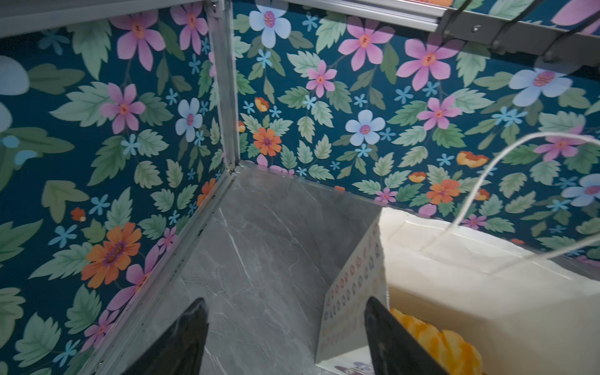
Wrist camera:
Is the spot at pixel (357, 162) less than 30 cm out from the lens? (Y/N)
N

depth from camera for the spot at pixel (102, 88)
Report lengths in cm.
27.1

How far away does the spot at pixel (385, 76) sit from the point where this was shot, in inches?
16.8

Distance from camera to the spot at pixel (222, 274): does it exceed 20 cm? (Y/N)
Y

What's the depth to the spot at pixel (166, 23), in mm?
332

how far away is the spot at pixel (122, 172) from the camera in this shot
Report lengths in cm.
33.1

